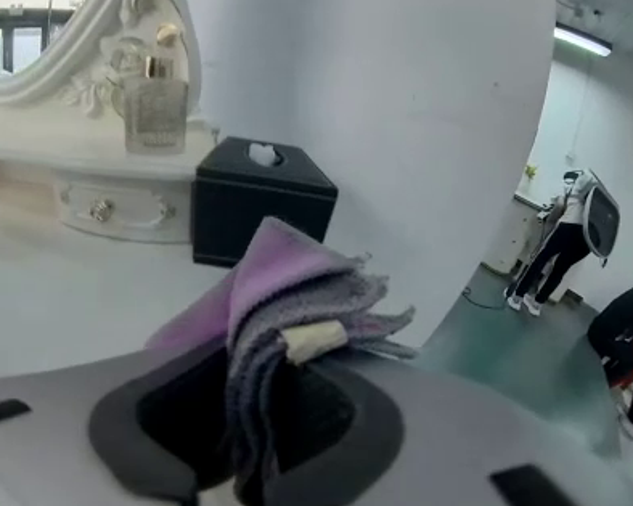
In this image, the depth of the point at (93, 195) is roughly 17cm.
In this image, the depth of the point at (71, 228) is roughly 19cm.
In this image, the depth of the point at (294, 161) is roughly 25cm.
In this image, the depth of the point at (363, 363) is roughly 8cm.
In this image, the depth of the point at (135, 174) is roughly 16cm.
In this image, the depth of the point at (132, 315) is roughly 15cm.
